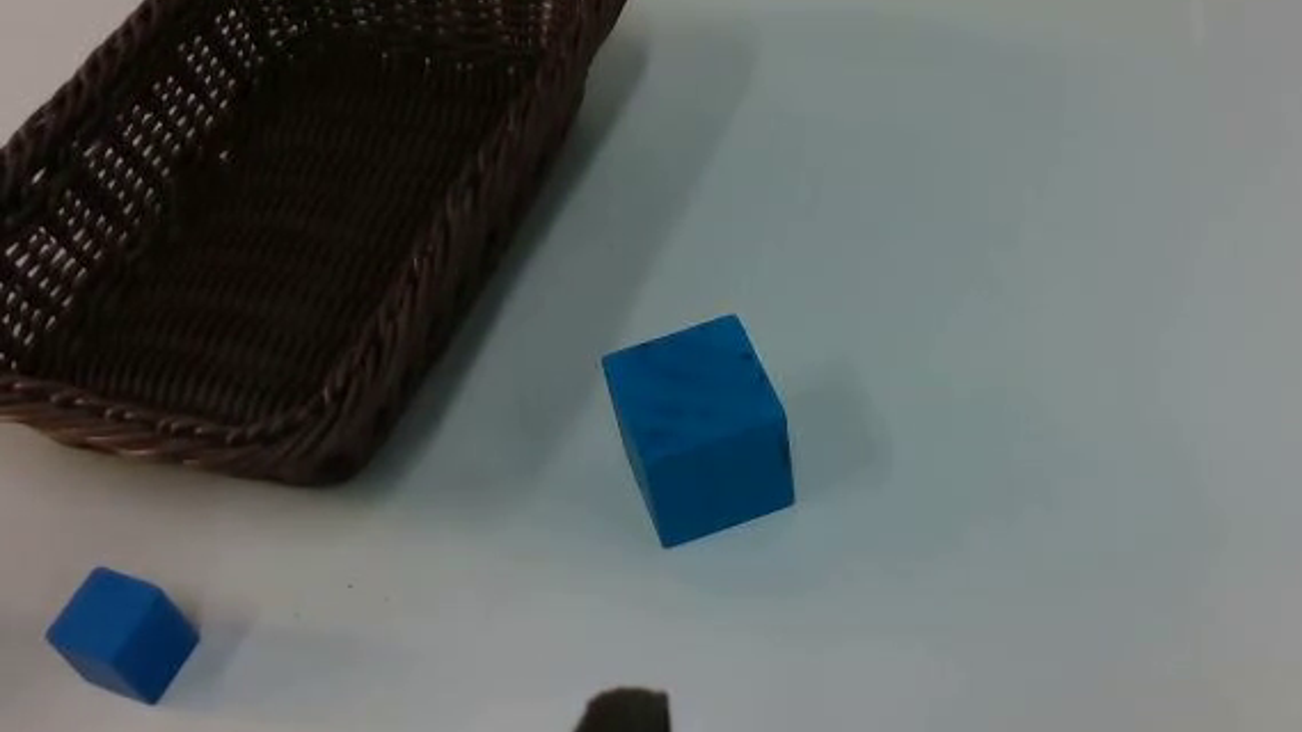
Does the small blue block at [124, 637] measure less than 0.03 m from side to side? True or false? false
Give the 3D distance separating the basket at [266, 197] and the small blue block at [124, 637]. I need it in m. ~0.227 m
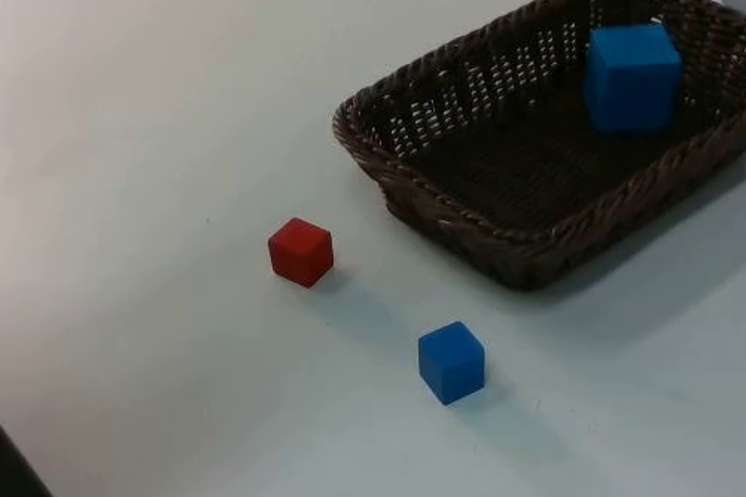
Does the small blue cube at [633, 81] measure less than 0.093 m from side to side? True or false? true
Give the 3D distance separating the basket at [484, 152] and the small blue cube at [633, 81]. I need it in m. ~0.106 m
